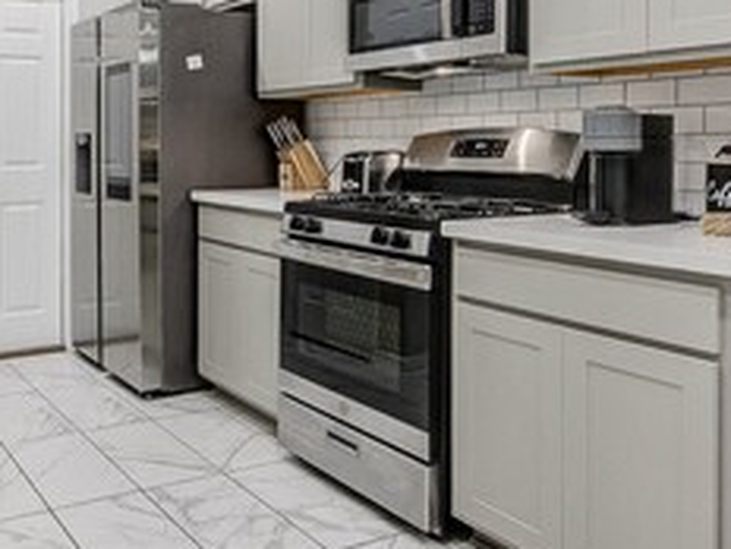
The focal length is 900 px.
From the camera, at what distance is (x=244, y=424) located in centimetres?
365

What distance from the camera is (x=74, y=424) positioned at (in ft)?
11.5

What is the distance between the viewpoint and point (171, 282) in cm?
390

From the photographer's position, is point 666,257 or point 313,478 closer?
point 666,257

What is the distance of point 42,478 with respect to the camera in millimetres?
2954

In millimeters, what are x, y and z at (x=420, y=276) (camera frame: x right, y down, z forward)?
(135, -3, 2583)

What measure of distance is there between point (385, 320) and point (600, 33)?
1.01 metres

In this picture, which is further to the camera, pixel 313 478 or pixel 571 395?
pixel 313 478

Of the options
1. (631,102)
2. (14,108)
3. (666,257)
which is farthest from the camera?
(14,108)

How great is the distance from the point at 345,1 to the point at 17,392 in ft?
7.31

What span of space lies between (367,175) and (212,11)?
1.12 m

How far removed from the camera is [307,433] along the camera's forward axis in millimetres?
3114

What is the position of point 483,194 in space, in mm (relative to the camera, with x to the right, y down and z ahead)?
(383, -288, 3219)

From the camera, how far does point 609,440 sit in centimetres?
220

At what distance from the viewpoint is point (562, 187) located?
300 centimetres

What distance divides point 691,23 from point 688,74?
38 centimetres

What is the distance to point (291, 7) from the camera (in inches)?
148

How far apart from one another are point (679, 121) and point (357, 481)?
1429 mm

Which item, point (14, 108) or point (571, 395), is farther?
point (14, 108)

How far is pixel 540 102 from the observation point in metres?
3.15

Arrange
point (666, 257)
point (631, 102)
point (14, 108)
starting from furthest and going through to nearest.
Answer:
1. point (14, 108)
2. point (631, 102)
3. point (666, 257)

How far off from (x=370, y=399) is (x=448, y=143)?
3.36ft

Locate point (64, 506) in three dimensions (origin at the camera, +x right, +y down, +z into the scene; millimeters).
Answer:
(-946, 721, 2739)
